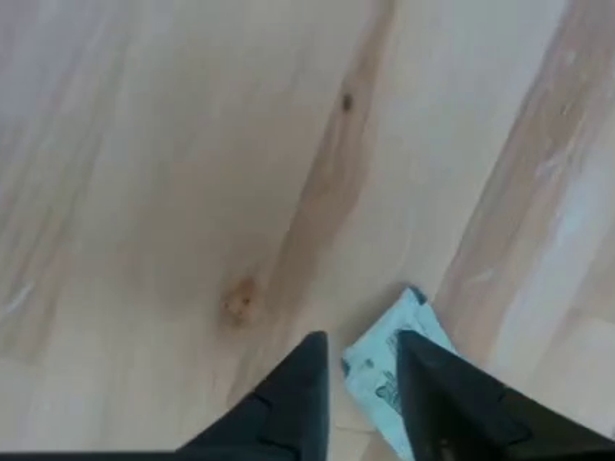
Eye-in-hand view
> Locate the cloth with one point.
I can't see the cloth here.
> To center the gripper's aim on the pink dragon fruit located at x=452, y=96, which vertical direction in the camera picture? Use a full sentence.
I'd need a view that shows the pink dragon fruit, and this one doesn't.
